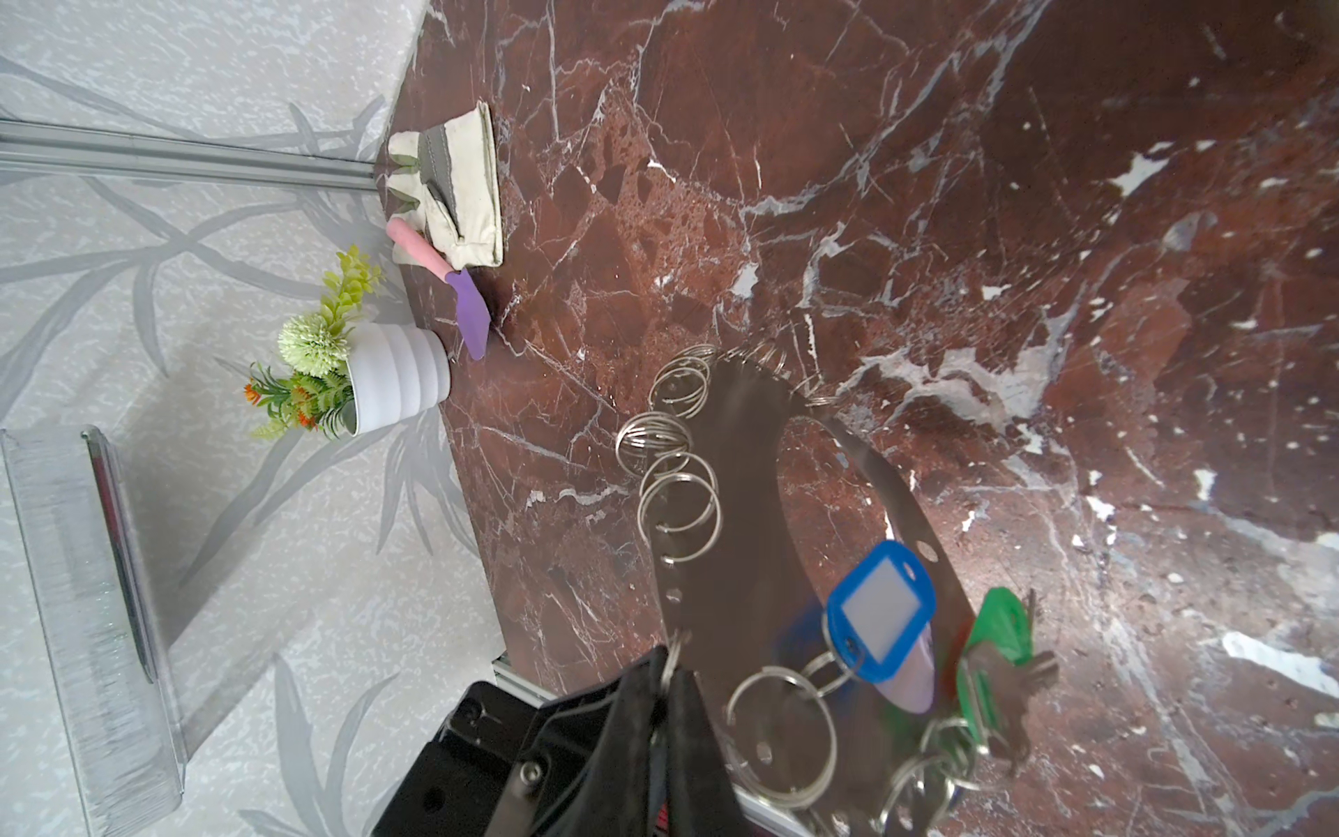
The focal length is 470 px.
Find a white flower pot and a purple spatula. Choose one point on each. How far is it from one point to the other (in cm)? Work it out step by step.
White flower pot: at (397, 356), depth ≈ 56.3 cm
Purple spatula: at (471, 309), depth ≈ 49.8 cm
Gap across the image ≈ 11.9 cm
Depth gap = 56.3 - 49.8 = 6.5 cm
Distance = √(gap across the image² + depth gap²) = √(11.9² + 6.5²) = 13.6 cm
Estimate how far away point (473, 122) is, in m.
0.436
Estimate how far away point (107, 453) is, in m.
0.451
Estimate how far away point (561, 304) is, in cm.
40.8
